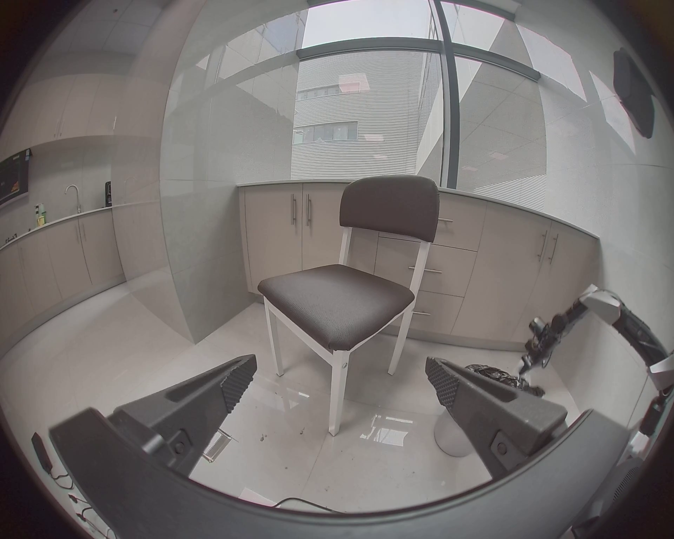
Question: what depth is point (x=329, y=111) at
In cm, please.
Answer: 113 centimetres

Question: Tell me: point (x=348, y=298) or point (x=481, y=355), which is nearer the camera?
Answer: point (x=348, y=298)

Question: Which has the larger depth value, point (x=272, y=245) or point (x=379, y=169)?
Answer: point (x=379, y=169)

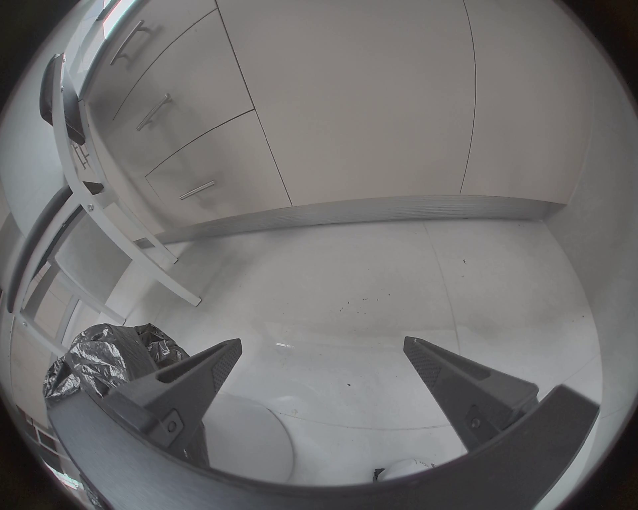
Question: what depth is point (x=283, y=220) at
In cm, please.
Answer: 52 centimetres

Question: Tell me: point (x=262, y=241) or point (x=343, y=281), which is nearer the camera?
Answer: point (x=343, y=281)

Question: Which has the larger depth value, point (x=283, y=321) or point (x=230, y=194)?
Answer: point (x=230, y=194)

